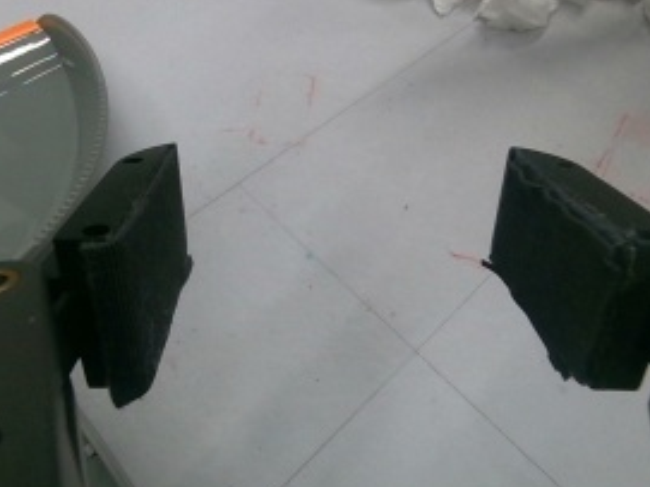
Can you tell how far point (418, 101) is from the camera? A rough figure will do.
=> Approximately 23 cm.
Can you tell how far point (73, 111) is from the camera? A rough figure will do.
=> Approximately 22 cm.
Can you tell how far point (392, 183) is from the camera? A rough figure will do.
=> Approximately 21 cm.
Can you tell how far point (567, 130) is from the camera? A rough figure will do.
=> Approximately 23 cm.
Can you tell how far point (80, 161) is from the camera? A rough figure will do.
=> Approximately 20 cm.
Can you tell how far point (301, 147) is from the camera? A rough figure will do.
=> Approximately 22 cm.
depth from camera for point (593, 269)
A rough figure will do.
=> It's about 8 cm away.
